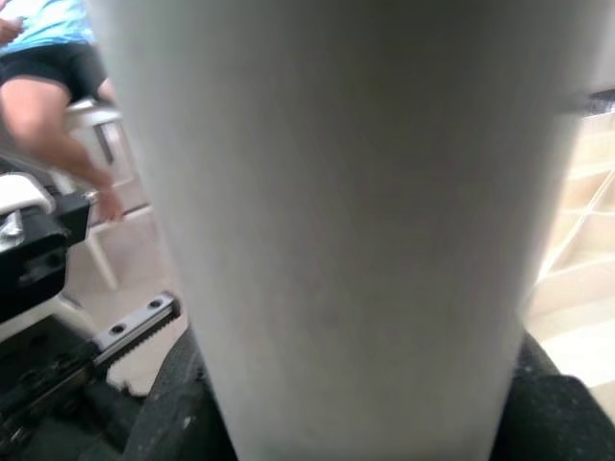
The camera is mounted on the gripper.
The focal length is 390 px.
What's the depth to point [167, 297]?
6.8 inches
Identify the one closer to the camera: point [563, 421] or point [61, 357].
point [563, 421]
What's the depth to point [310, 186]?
1.7 inches
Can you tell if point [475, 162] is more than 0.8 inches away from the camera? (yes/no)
yes
